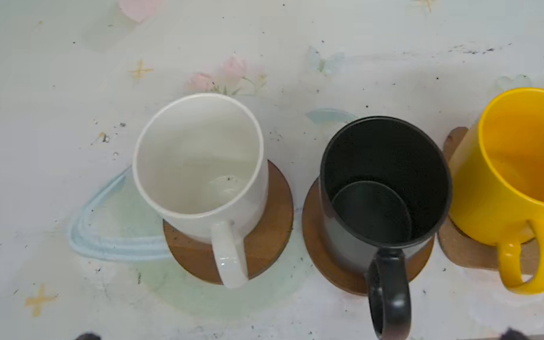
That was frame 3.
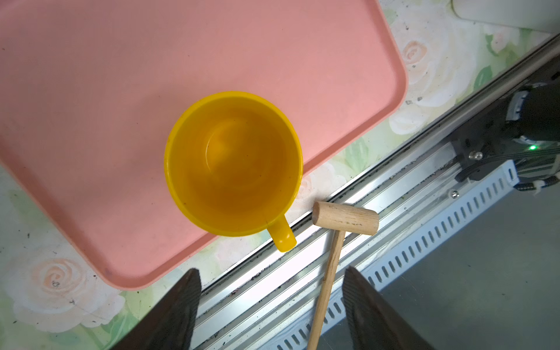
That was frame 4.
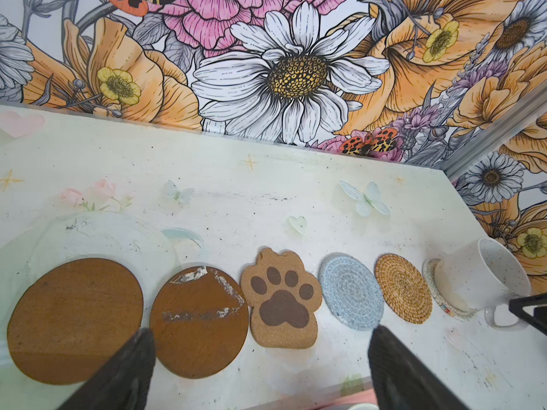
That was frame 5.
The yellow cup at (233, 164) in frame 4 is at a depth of 20.4 cm.
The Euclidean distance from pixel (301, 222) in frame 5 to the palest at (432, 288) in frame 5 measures 26.0 cm.
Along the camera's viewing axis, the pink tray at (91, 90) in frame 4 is 18.8 cm out.
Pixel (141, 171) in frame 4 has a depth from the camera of 20.1 cm.
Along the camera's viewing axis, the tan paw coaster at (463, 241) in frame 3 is 31.7 cm out.
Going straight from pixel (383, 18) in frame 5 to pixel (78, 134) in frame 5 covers 48.6 cm.
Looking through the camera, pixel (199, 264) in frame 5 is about 33.8 cm away.
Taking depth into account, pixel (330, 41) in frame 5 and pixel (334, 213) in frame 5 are 26.9 cm apart.
